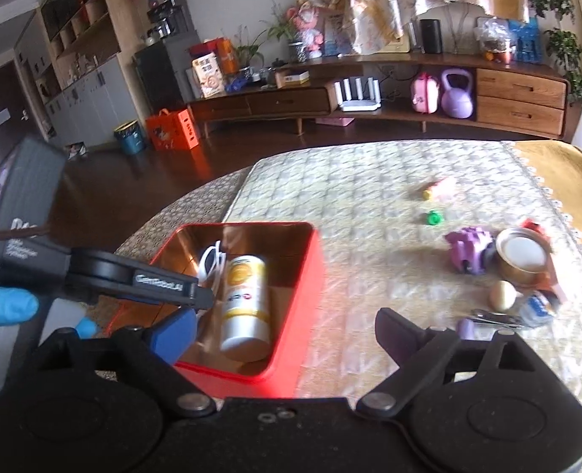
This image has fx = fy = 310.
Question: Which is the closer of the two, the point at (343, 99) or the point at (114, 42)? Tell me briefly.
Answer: Going with the point at (343, 99).

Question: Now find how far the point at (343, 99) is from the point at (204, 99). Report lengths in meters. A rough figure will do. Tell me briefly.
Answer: Roughly 1.0 m.

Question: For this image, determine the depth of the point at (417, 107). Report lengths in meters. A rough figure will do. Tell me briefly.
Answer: Close to 1.5 m.

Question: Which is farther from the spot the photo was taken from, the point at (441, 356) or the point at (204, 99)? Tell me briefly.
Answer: That's the point at (204, 99).

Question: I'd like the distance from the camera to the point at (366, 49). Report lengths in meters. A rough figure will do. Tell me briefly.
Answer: 1.6 m or so.

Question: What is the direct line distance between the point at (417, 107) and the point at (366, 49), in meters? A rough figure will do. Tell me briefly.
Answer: 0.5 m

